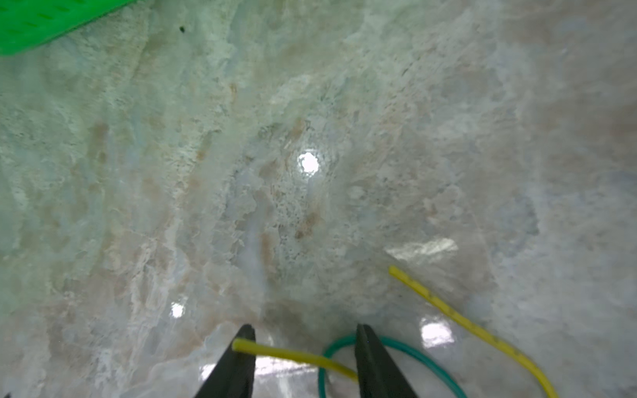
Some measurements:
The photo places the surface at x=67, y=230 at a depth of 120 mm.
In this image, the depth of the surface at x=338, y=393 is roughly 110 mm.
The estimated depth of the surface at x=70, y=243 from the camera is 120 mm.
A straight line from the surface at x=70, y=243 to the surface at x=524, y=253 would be 193 mm long.
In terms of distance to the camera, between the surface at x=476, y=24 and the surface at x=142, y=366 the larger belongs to the surface at x=142, y=366.
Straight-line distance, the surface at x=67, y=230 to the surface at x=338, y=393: 141 mm.
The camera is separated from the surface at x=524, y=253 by 98 mm.
